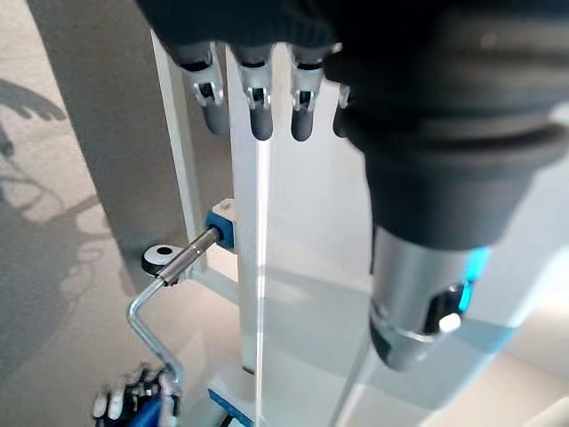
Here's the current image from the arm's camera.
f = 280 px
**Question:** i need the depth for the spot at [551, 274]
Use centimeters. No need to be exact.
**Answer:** About 17 cm from the camera.

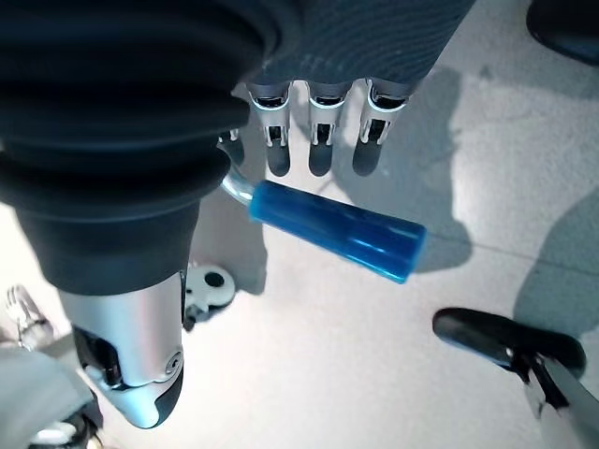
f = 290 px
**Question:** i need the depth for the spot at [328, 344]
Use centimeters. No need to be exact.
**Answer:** About 67 cm from the camera.

